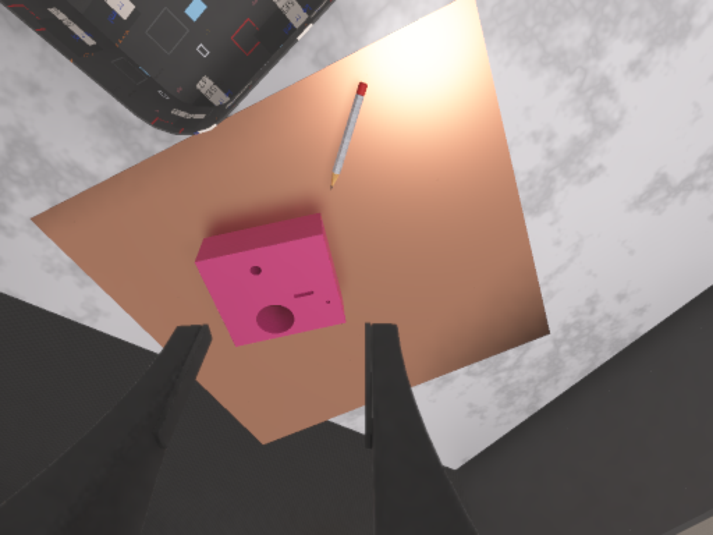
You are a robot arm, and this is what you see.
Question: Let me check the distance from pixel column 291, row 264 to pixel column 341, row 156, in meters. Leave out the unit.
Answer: 0.11

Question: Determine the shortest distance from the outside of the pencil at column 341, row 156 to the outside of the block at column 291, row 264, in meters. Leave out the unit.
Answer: 0.03

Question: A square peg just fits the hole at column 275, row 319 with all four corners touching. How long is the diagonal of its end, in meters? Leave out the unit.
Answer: 0.04

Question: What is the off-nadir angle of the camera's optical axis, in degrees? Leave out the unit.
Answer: 34

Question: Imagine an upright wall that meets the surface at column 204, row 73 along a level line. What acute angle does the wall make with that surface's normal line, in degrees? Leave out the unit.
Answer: 0

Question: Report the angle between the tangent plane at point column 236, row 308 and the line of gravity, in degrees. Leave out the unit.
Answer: 90

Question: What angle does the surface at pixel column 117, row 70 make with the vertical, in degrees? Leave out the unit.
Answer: 0

